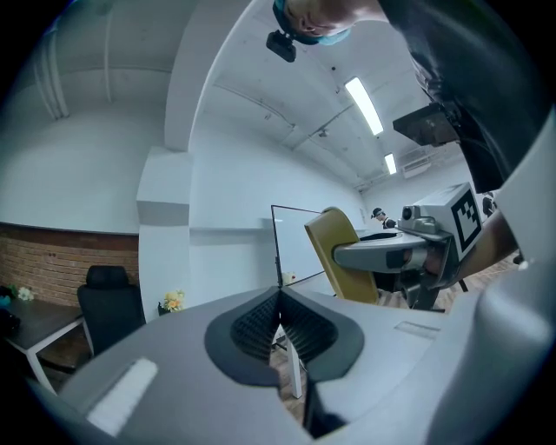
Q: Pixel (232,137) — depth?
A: Looks like 158.7 cm.
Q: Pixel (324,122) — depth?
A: Looks like 197.4 cm.
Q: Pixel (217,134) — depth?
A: Looks like 145.2 cm.
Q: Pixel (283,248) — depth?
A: Looks like 142.7 cm.
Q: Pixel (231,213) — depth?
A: Looks like 132.7 cm.
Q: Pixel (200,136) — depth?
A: Looks like 129.1 cm.
